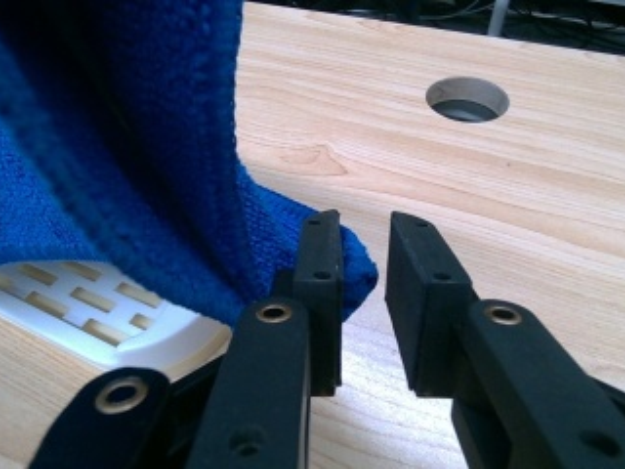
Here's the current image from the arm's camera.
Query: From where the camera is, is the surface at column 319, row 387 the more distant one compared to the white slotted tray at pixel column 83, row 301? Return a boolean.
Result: False
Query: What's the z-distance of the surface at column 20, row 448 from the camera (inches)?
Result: Approximately 5.8 inches.
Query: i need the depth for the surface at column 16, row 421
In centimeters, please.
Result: 15.3 centimeters from the camera.
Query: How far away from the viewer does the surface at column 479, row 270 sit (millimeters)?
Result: It's roughly 178 millimeters from the lens.
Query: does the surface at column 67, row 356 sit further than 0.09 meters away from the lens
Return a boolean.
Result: True
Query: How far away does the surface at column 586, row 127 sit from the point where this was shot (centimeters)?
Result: I'd estimate 23.2 centimeters.
